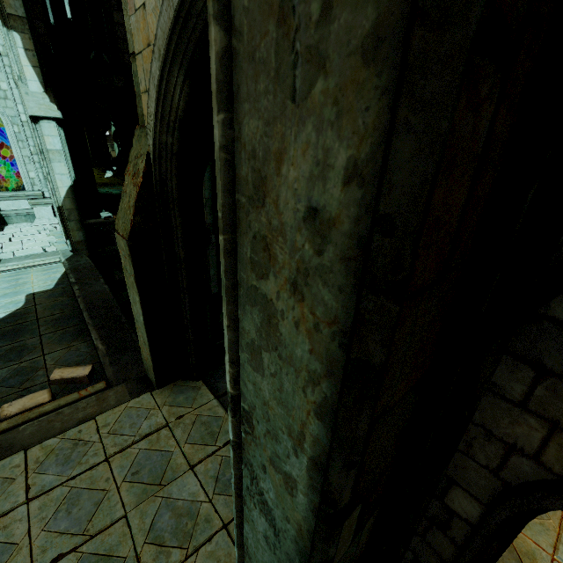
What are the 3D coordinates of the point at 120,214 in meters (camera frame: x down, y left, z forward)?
(-1.04, 2.49, 4.36)

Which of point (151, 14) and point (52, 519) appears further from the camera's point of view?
point (52, 519)

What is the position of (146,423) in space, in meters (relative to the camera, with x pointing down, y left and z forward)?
(2.35, 2.23, 4.65)

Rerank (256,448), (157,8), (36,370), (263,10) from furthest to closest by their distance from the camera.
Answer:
(36,370), (157,8), (256,448), (263,10)

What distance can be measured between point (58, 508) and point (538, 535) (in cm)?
611

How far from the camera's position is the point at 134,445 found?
433 cm

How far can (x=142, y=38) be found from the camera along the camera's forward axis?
327cm

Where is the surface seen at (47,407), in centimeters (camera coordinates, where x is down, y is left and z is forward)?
(222, 411, 495)

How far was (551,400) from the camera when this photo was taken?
4.00 ft

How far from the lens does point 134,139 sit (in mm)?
4258

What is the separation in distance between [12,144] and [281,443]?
19539 millimetres

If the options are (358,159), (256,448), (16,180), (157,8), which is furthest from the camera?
(16,180)

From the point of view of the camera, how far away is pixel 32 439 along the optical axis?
4449 millimetres

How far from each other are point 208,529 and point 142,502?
3.16 feet

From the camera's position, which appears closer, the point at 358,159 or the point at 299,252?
the point at 358,159

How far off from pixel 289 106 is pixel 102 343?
23.2 ft

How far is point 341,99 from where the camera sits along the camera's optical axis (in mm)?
477

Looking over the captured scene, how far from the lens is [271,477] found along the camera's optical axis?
43.5 inches

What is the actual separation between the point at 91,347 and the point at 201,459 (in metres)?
4.05

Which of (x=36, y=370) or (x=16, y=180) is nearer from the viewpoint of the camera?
(x=36, y=370)

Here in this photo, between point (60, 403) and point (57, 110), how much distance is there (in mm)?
10092

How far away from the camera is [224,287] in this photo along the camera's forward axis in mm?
919

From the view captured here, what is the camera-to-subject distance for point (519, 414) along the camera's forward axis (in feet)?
4.38
